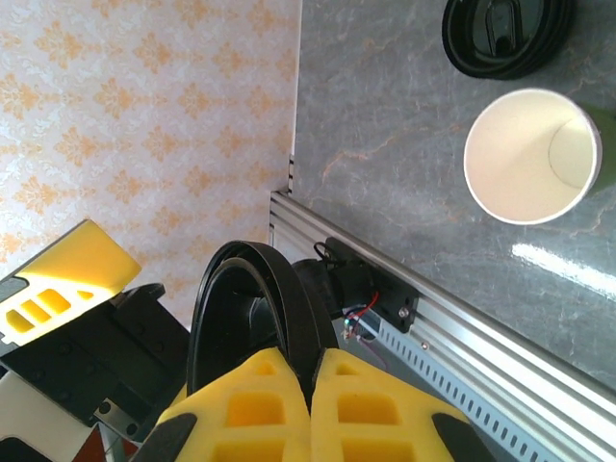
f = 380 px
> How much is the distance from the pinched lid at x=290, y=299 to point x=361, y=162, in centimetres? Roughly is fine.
~47 cm
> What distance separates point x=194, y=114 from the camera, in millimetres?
~656 mm
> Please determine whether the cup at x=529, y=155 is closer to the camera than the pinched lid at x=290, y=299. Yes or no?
No
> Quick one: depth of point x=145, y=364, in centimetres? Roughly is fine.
~21 cm
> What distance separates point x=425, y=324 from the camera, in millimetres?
~493 mm
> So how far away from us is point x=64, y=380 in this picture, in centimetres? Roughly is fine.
~18 cm
